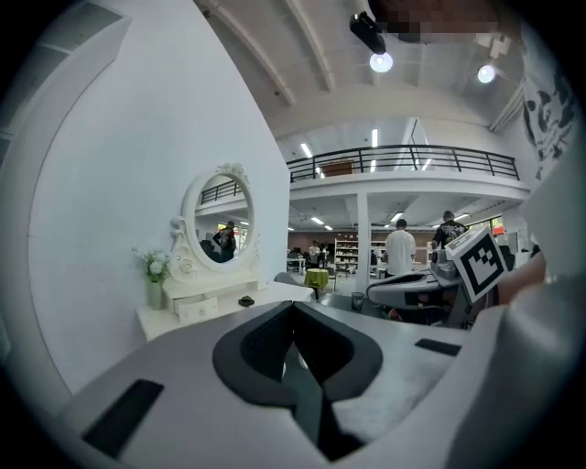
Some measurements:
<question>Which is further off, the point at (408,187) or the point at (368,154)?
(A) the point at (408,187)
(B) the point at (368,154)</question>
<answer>B</answer>
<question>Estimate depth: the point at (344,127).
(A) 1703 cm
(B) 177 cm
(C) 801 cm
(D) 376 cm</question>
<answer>D</answer>
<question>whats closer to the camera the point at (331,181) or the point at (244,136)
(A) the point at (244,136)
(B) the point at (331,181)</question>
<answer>A</answer>
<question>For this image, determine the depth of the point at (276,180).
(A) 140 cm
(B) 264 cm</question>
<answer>A</answer>
